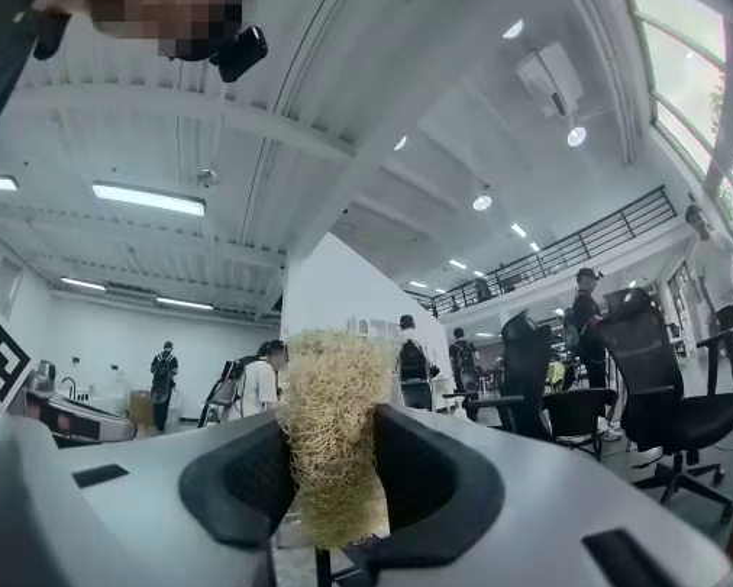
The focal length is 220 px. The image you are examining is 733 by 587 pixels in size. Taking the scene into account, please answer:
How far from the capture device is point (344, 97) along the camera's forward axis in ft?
4.023

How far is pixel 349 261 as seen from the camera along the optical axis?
4.169 m

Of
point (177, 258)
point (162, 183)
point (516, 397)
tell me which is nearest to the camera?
point (516, 397)

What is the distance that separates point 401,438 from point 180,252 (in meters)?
3.977

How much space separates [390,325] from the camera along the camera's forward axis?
408.8 cm

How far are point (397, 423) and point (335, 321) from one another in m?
3.457

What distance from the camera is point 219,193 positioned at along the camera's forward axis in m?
1.837

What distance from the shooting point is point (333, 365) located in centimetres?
9.2

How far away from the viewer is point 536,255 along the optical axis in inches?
195.46

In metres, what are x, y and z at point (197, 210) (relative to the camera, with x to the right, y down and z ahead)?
(-1.518, -0.768, 1.586)

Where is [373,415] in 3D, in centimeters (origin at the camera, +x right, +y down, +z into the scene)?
(0.4, 5.5, 9.1)

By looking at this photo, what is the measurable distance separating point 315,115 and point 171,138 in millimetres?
1233

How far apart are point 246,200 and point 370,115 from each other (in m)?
1.485

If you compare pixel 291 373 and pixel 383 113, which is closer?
pixel 291 373

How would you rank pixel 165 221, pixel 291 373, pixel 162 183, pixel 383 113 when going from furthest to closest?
1. pixel 165 221
2. pixel 162 183
3. pixel 383 113
4. pixel 291 373

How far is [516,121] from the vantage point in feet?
11.273

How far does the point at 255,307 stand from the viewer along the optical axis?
4.629 m

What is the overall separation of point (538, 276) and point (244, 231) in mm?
6415

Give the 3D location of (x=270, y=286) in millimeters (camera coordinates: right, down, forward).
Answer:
(-1734, -136, 3706)

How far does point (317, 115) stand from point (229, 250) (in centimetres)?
208.9

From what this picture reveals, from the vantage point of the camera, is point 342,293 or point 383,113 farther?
point 342,293

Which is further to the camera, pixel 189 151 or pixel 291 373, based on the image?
pixel 189 151

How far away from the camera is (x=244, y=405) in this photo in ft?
4.461
